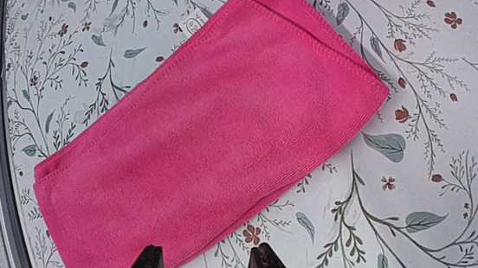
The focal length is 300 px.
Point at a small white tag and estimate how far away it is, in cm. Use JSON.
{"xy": [196, 19], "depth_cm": 26.7}
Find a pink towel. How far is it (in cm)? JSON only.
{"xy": [265, 94], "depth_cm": 20.9}
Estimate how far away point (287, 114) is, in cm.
19.4
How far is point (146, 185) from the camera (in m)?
0.223
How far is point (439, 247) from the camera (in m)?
0.139
